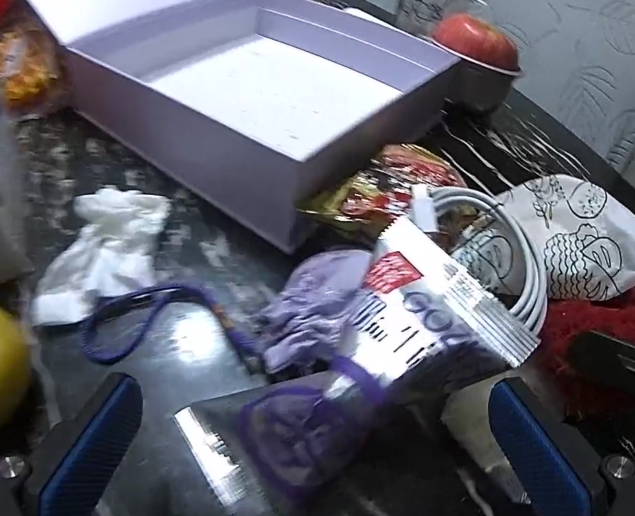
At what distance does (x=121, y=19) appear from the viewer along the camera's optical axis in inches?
10.71

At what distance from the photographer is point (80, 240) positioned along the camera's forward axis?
18.5cm

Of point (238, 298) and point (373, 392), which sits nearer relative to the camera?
point (373, 392)

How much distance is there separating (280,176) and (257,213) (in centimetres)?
3.4

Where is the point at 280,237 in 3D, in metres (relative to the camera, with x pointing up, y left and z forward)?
(0.010, 0.019, 0.218)

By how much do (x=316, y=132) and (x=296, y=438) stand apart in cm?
22.5

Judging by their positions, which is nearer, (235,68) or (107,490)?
(107,490)

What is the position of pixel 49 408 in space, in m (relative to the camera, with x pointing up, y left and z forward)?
(-0.065, 0.115, 0.147)

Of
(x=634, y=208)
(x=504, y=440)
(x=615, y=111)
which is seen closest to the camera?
(x=504, y=440)

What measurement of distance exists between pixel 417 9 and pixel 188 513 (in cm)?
46.8

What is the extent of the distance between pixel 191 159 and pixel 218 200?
1.12 inches

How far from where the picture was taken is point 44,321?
164 millimetres

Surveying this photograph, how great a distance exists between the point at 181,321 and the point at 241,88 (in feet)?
0.708

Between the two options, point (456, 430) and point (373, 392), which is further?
point (456, 430)

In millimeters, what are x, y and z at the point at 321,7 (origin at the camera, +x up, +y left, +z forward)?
(238, -5, 350)

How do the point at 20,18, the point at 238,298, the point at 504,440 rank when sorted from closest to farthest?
the point at 504,440 < the point at 238,298 < the point at 20,18

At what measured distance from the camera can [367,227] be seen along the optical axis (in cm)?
18.8

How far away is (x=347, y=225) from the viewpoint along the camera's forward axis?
19.1 cm

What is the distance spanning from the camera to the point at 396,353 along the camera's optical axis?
118 millimetres

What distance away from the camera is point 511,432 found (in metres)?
0.095

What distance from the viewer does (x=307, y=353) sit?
166 millimetres

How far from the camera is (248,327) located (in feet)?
0.625

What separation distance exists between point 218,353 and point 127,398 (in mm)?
80
